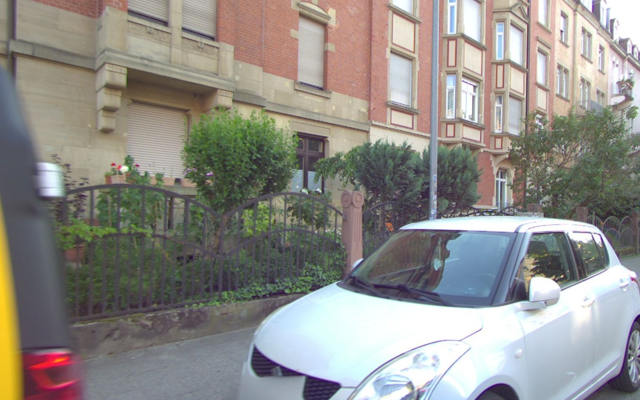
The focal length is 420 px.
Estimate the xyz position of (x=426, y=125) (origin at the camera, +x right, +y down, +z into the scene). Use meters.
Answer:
(4.36, -2.92, 17.20)

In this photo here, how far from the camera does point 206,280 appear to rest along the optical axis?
227 inches

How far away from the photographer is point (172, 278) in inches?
211

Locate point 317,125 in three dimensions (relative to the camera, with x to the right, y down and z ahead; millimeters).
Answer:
(-76, -2292, 13727)

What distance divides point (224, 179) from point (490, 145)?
18448 millimetres

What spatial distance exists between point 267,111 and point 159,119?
19.1 feet

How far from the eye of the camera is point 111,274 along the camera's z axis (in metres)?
4.91

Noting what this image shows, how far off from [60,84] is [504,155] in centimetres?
2228

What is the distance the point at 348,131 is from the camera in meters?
14.6

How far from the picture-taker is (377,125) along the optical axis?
15.3m

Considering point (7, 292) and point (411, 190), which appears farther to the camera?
point (411, 190)

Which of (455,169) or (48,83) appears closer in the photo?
(48,83)

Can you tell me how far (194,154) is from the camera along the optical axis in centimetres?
524

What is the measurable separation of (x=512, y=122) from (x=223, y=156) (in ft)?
65.6

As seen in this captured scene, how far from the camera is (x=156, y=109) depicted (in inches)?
414

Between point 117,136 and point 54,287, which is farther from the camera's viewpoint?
point 117,136

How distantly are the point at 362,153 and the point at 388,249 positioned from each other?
417 centimetres

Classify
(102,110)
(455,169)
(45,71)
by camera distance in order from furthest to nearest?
(102,110) > (455,169) > (45,71)

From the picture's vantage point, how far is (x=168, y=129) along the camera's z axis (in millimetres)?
10647

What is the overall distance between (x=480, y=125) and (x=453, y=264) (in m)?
16.5

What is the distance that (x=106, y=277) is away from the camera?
4.48 m

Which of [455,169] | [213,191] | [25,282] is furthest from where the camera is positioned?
[455,169]

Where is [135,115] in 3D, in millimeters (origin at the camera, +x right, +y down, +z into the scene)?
(-4309, -1902, 10196)
